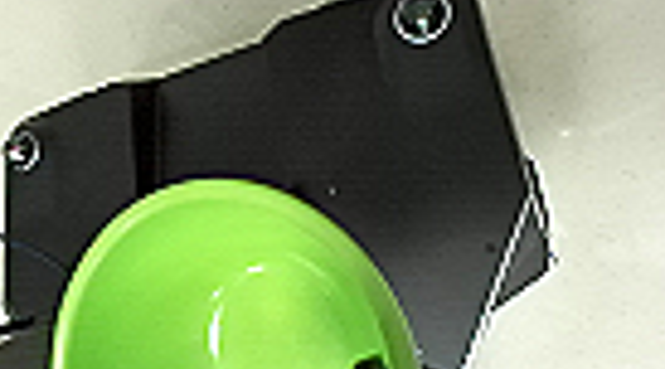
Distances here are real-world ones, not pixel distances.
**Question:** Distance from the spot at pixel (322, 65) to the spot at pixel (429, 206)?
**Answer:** Approx. 18.4 centimeters.

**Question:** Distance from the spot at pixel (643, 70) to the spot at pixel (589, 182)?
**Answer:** Approx. 17.2 centimeters.

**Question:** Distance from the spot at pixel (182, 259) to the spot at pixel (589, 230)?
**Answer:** Approx. 64.0 centimeters.

